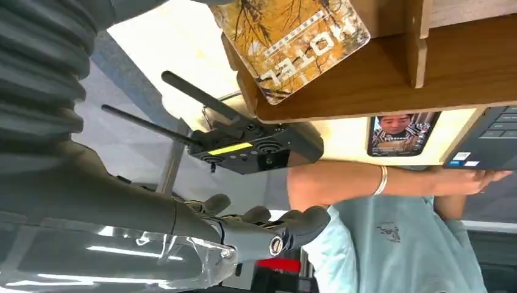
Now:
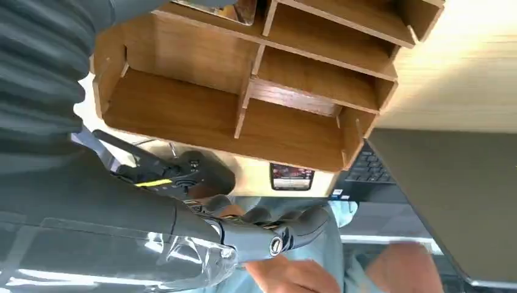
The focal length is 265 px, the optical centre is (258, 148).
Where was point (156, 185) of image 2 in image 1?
[234, 150]
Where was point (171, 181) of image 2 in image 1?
[251, 145]
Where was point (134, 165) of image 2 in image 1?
[207, 129]
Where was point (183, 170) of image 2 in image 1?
[266, 130]
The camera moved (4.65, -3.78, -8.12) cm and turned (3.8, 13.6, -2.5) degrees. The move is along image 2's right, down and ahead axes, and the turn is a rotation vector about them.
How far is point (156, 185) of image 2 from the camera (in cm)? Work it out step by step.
In image 1: (234, 150)
Lens distortion: small
Without the rotation = (234, 150) rotated by (-3.8, -13.6, 2.5) degrees = (167, 166)
Parallax in y = 166 − 185 = -19 px
Pixels from centre = 166 − 148 = 18 px
Depth = (focal length × move down − pixels from centre × move ahead) / parallax = (265 × (-3.78) − 18 × (-8.12)) / (-19) = (-1001.7 − (-146.16)) / (-19) = -855.54 / (-19) = 45.0 cm
